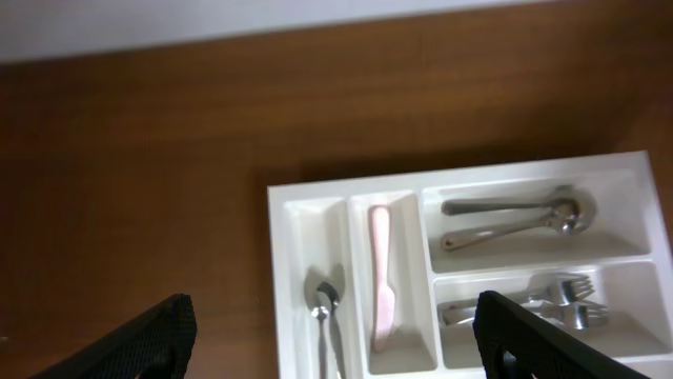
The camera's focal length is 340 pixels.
How much lateral travel brings the tool tip in line with the metal spoon at column 326, row 288?
=> Left: 1.3 cm.
What is the distance between the camera and the metal spoon at column 326, row 288?
=> 41.8 cm.
